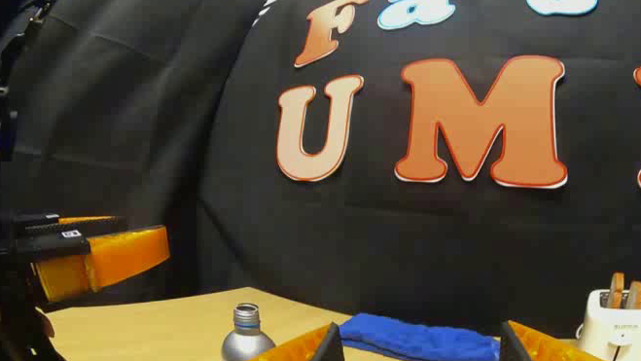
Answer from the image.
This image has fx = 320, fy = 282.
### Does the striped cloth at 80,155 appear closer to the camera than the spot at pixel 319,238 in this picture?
no striped cloth in view

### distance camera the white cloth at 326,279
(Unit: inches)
no white cloth visible

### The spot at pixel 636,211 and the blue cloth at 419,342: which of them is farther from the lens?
blue cloth at 419,342

